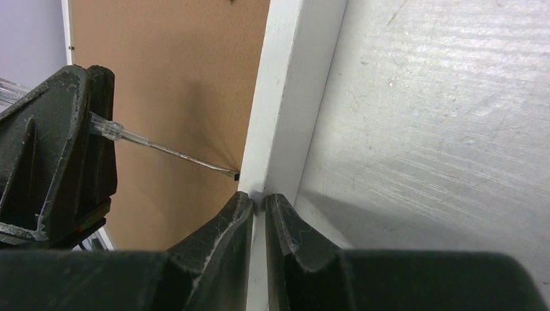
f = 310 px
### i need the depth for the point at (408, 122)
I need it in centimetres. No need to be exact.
12 cm

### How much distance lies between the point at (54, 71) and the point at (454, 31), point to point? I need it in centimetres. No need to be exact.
73 cm

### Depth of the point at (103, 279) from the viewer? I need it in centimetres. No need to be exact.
3 cm

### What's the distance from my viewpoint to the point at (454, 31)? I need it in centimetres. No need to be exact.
10 cm

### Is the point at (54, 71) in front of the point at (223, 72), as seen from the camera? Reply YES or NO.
NO

